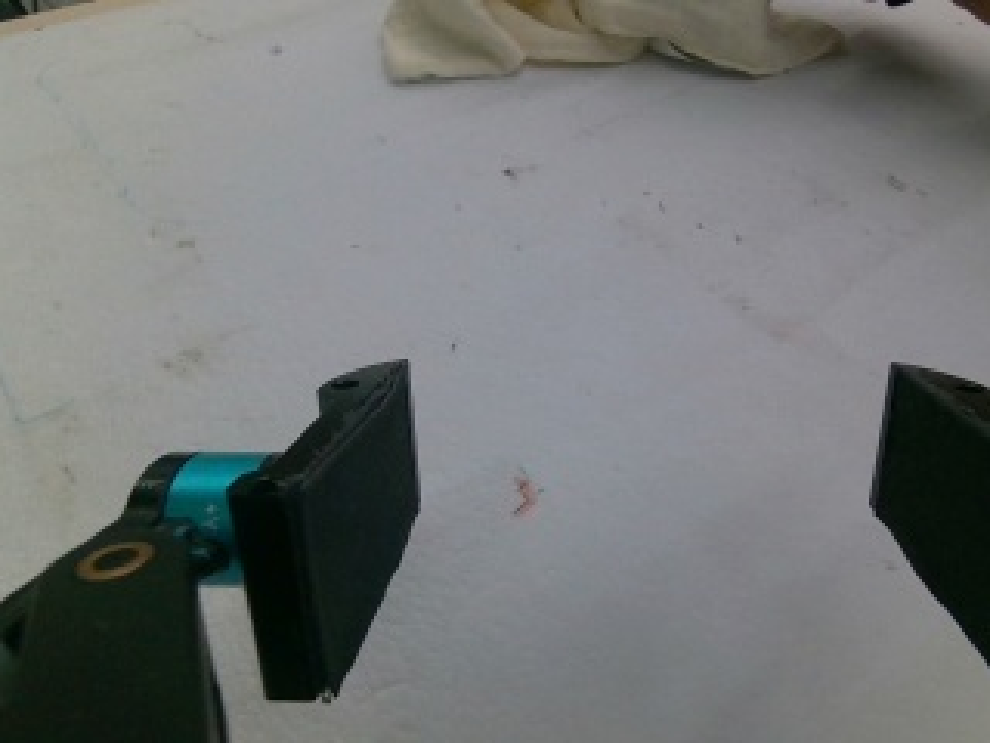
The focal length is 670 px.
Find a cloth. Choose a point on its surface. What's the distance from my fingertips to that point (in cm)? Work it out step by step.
Where the fingertips would meet: at (639, 416), depth ≈ 11.4 cm
Cloth: at (447, 38), depth ≈ 30.5 cm
Forward = object depth - fingertip depth = 30.5 - 11.4 = 19.1 cm
Right of the fingertips ≈ -7.1 cm
Down from the fingertips ≈ -15.9 cm
Distance = √(forward² + right² + down²) = √(19.1² + (-7.1)² + (-15.9)²) = 25.8 cm
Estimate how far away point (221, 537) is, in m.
0.075
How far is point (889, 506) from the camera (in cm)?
10.2
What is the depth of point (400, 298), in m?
0.210
